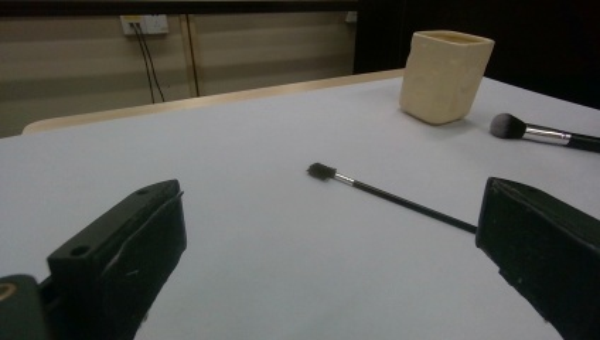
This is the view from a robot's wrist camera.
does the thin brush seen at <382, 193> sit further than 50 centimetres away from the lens no
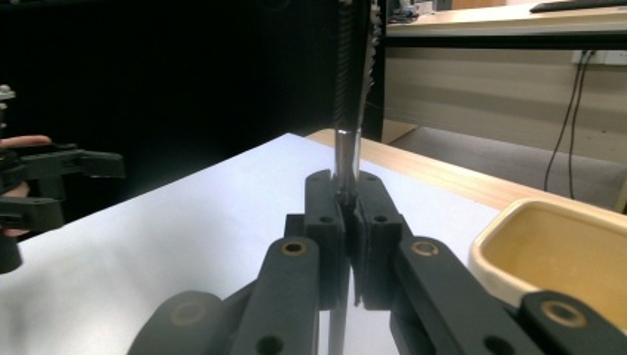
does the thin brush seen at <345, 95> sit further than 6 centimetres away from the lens yes
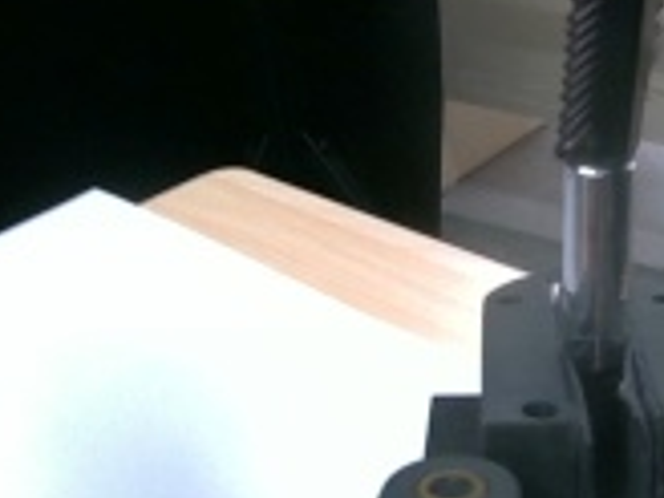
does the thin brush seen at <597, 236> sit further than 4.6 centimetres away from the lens yes
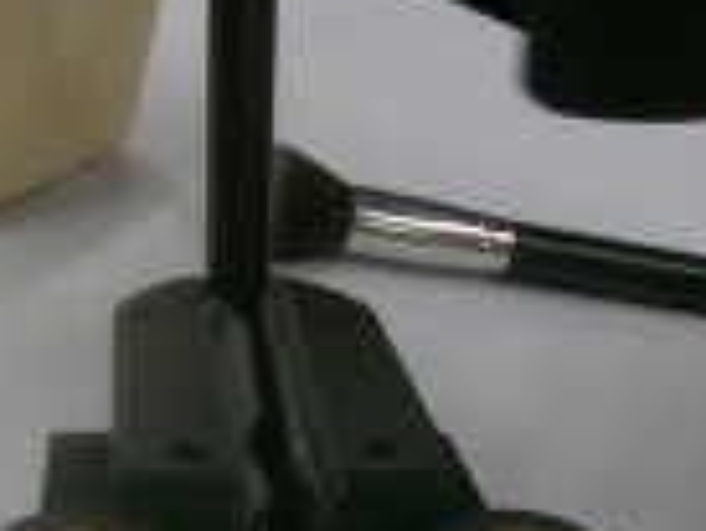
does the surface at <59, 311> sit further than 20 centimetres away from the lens yes
